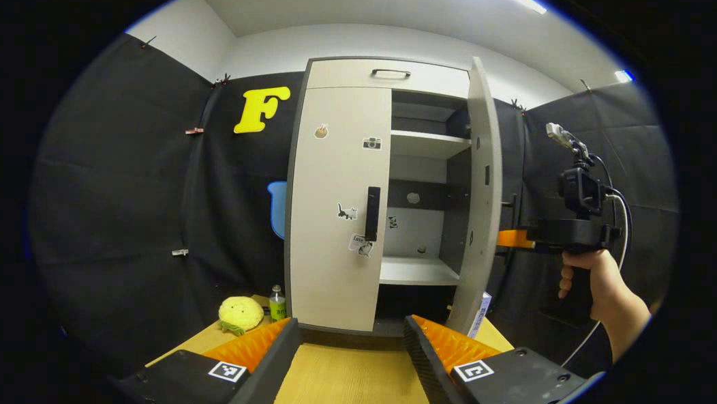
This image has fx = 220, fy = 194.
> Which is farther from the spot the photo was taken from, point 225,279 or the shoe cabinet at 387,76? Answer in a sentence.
Point 225,279 is the farther one.
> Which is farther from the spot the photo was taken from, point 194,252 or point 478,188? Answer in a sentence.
Point 194,252 is the farther one.
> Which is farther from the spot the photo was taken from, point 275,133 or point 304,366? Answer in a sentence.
Point 275,133 is the farther one.
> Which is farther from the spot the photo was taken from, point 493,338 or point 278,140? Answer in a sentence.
Point 278,140 is the farther one.
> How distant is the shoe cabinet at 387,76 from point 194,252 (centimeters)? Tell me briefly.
Just about 126 cm.
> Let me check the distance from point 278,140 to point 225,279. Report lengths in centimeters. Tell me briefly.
Somewhere around 89 cm.
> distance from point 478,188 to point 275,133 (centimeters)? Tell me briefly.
~93 cm
